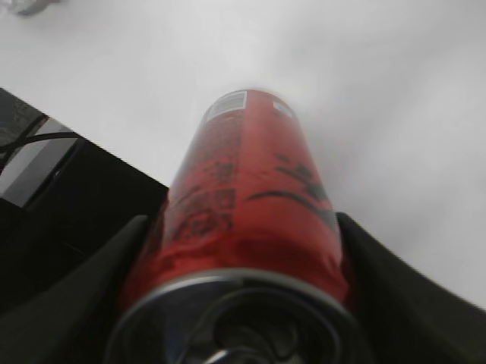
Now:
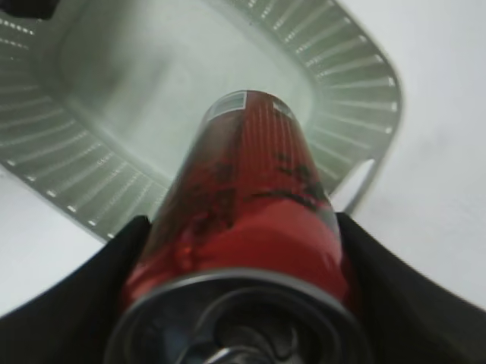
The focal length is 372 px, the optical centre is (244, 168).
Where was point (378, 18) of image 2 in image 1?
out of view
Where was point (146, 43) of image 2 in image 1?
out of view
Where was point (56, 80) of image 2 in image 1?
out of view
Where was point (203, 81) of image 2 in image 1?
out of view
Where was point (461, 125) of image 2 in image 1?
out of view
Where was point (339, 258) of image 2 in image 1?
on the gripper
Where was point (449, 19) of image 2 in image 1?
out of view
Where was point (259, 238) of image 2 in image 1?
moved
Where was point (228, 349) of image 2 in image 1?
moved
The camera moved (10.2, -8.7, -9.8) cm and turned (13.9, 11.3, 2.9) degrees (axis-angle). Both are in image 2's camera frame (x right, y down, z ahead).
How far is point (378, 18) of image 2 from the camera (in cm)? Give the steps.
Match in image 1: out of view, so can't triangulate
Estimated depth ≈ 29.4 cm
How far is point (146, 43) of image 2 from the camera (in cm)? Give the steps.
Match in image 1: out of view, so can't triangulate
Estimated depth ≈ 28.3 cm
